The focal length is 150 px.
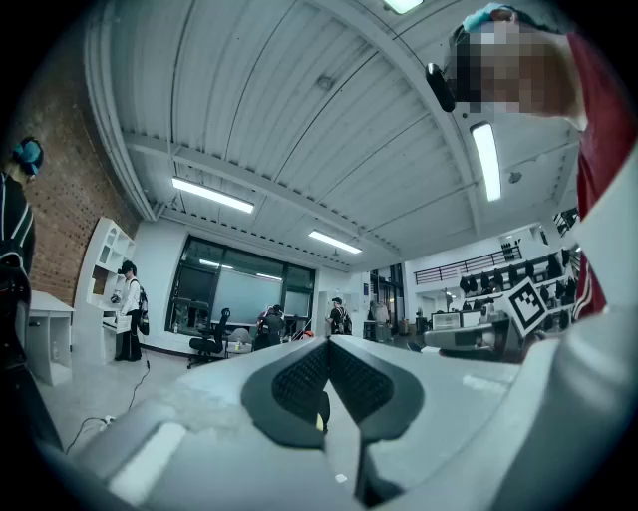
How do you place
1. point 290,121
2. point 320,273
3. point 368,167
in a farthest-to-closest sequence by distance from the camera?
point 320,273, point 368,167, point 290,121

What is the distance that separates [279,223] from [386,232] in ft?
7.076

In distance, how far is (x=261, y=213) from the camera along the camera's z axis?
2.595m

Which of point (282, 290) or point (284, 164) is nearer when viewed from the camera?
point (284, 164)

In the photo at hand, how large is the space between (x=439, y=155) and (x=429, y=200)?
31.14 inches

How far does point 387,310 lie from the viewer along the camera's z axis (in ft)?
16.743

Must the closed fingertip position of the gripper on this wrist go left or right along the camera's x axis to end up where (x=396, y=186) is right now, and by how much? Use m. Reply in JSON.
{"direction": "right", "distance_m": 0.974}

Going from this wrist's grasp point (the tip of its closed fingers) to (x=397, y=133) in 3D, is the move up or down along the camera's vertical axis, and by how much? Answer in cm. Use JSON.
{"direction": "up", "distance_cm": 130.7}

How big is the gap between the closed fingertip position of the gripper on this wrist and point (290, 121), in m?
1.766

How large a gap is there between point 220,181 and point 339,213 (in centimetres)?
194.2

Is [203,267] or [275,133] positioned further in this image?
[203,267]

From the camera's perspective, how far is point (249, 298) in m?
3.355

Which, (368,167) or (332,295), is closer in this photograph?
(368,167)

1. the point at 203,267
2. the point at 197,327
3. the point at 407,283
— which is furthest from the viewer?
the point at 407,283

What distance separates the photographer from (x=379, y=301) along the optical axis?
16.817 feet

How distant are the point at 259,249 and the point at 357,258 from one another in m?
2.743

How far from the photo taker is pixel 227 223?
292.7 cm

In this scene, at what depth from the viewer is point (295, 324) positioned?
389.9 cm

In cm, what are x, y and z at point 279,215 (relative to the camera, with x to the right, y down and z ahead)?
(-80.0, -82.0, 264.1)

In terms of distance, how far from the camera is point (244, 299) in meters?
3.285

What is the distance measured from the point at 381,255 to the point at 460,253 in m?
3.605

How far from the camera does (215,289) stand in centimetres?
292.2

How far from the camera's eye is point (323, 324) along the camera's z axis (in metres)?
3.644

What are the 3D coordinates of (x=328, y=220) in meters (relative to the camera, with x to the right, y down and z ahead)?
(0.086, -0.635, 2.359)

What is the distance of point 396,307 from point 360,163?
544.1cm

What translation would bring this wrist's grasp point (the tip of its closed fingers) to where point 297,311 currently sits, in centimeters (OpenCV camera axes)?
(-71.4, 139.3, 388.2)

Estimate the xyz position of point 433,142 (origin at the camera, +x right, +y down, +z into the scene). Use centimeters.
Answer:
(114.9, -122.9, 112.0)
